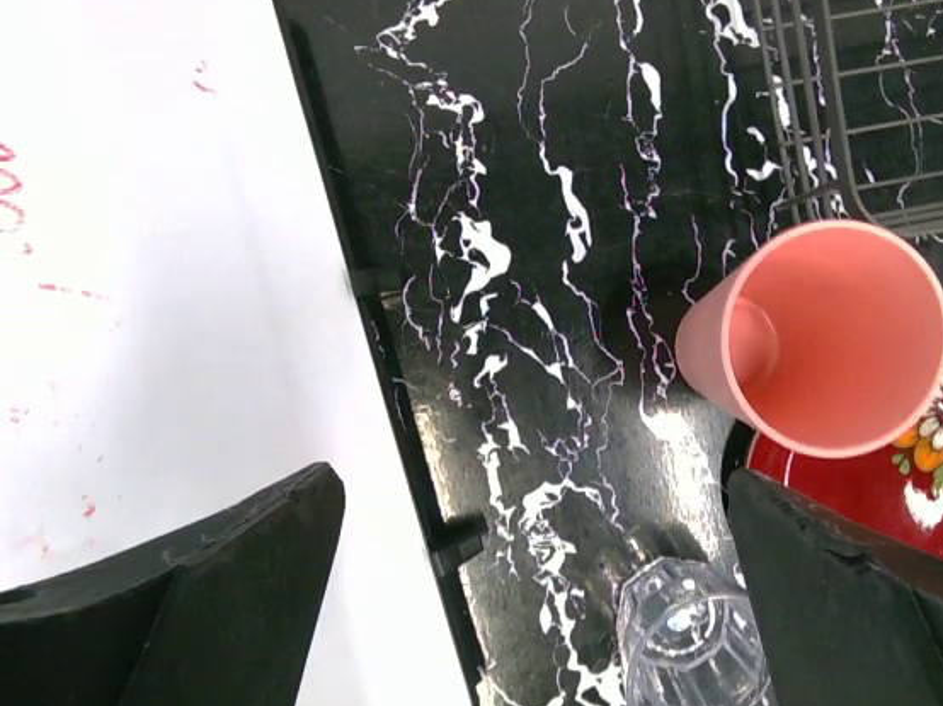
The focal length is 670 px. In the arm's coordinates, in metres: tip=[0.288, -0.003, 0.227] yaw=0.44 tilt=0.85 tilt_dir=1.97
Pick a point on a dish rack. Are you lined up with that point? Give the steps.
Dish rack: pixel (931, 101)
Where the gripper would land, going straight down: (523, 420)
Offset right in the picture ~ 0.227 m
Offset up in the picture ~ 0.184 m
Picture right, in the arm's axes = (cos(yaw), sin(yaw)) = (cos(0.44), sin(0.44)) = (0.905, 0.426)
Picture up, in the arm's axes = (-sin(yaw), cos(yaw)) = (-0.426, 0.905)
Move = offset right * picture right + offset up * picture up = 0.227 * (0.905, 0.426) + 0.184 * (-0.426, 0.905) = (0.127, 0.263) m
New position = tip + move = (0.288, -0.003) + (0.127, 0.263) = (0.415, 0.260) m
Length of the move = sqrt(0.127**2 + 0.263**2) = 0.292 m
Lined up (within 0.02 m)? 0.292 >= 0.02, so no
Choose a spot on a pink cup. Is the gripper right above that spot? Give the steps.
Pink cup: pixel (822, 342)
Where the gripper would land, going straight down: (523, 420)
Offset right in the picture ~ 0.140 m
Offset up in the picture ~ 0.042 m
Picture right, in the arm's axes = (cos(yaw), sin(yaw)) = (cos(0.44), sin(0.44)) = (0.905, 0.426)
Picture up, in the arm's axes = (-sin(yaw), cos(yaw)) = (-0.426, 0.905)
Move = offset right * picture right + offset up * picture up = 0.140 * (0.905, 0.426) + 0.042 * (-0.426, 0.905) = (0.109, 0.098) m
New position = tip + move = (0.288, -0.003) + (0.109, 0.098) = (0.397, 0.095) m
Length of the move = sqrt(0.109**2 + 0.098**2) = 0.147 m
Lined up (within 0.02 m)? 0.147 >= 0.02, so no
